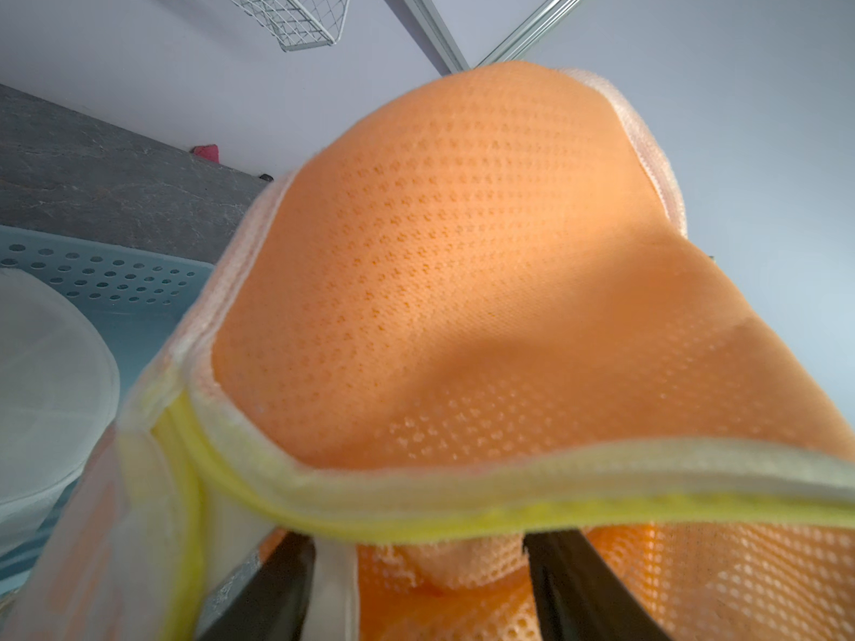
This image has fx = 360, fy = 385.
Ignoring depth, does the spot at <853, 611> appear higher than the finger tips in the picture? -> no
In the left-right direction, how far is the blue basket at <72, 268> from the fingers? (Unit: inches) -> left by 11.3
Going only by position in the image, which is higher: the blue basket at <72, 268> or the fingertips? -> the blue basket at <72, 268>
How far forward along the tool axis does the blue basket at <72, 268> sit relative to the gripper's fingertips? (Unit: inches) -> 8.4
